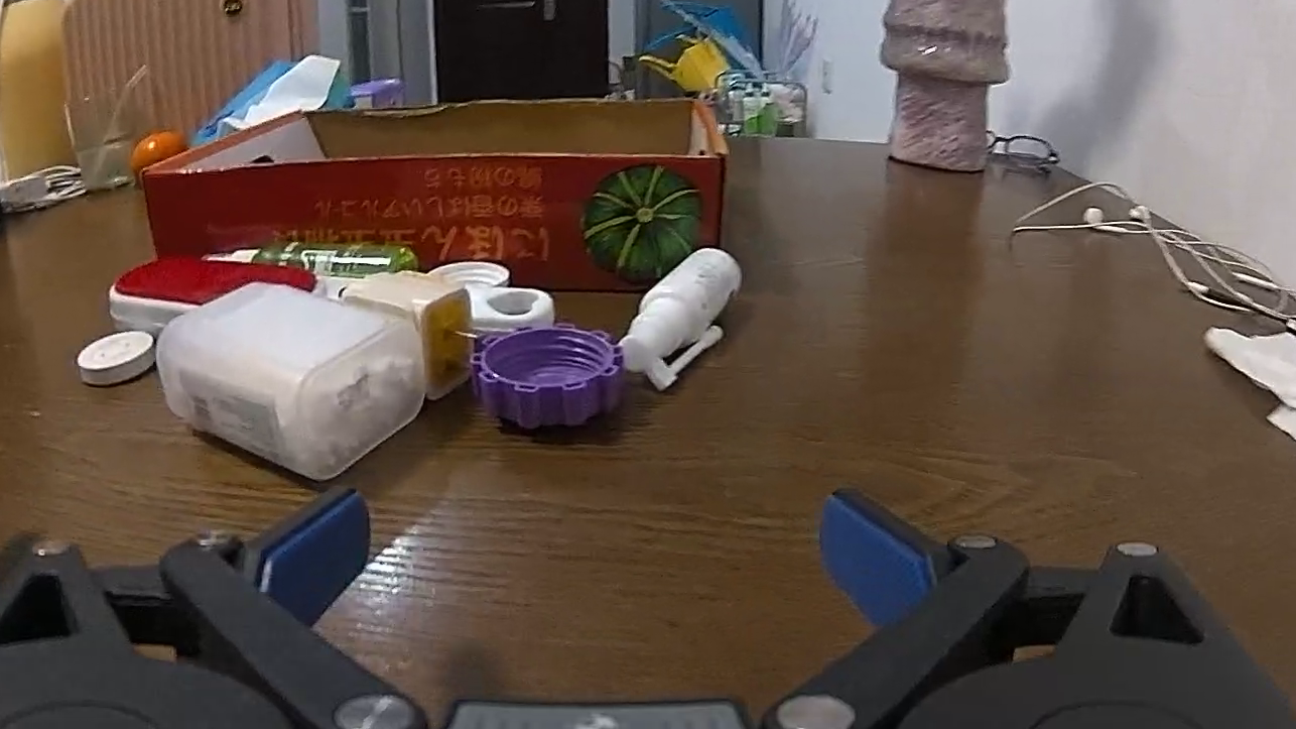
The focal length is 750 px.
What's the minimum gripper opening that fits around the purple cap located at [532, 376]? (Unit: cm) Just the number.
5.1
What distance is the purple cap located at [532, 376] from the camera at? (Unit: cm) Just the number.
25.5
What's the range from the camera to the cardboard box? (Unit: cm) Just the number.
35.6
